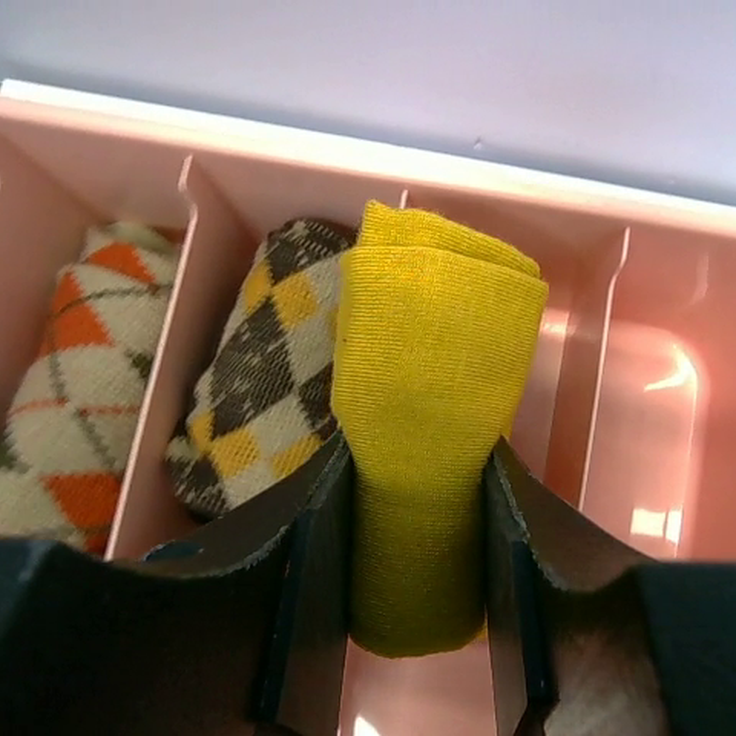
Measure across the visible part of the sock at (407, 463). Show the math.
Real size ≈ 8.6 cm
Edges: (372, 650), (454, 224)
Size in pixels = sqrt((454 - 372)^2 + (650 - 224)^2) = 434 px
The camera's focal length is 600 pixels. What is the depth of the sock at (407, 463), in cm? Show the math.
Depth = focal length * real size / size in pixels = 600 * 8.6 / 434 = 11.9 cm
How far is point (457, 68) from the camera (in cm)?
19.5
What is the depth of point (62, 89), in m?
0.242
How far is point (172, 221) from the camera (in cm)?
19.7
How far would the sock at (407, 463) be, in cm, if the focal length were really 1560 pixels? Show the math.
Depth = focal length * real size / size in pixels = 1560 * 8.6 / 434 = 30.9 cm
